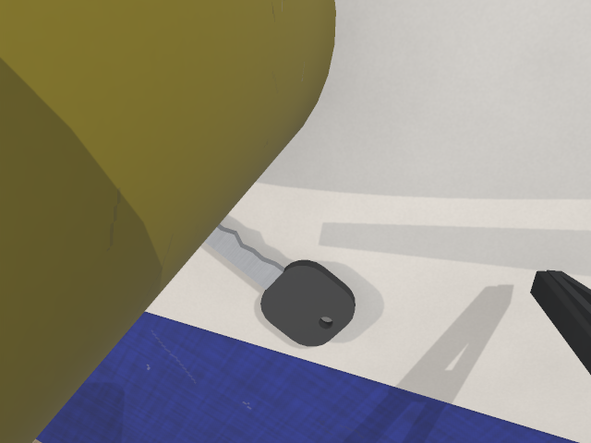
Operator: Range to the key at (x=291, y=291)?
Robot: 123 millimeters
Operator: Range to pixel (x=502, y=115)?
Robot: 99 millimeters
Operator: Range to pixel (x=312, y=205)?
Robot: 116 millimeters
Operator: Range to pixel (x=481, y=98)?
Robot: 99 millimeters
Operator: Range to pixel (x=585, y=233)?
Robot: 106 millimeters
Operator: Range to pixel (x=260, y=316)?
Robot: 133 millimeters
